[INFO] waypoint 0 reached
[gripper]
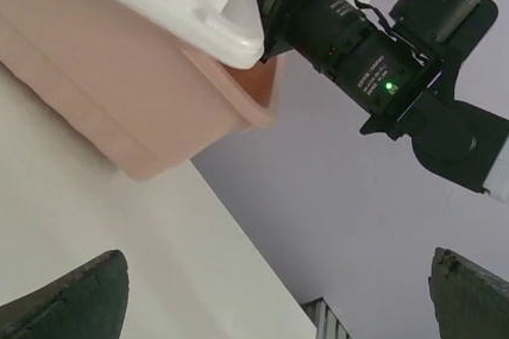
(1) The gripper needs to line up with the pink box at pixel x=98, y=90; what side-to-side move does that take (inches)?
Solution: Estimate: 5.7 inches left.
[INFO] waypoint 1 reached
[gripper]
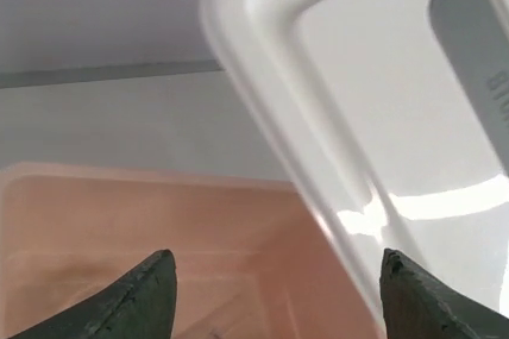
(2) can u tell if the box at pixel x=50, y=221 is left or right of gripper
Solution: The answer is left.
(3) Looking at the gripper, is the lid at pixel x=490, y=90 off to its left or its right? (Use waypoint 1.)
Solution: Right.
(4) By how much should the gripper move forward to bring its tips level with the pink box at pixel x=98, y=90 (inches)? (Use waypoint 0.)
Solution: The pink box at pixel x=98, y=90: 9.6 inches.
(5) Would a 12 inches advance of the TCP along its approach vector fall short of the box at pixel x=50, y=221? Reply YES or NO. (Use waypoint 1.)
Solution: NO
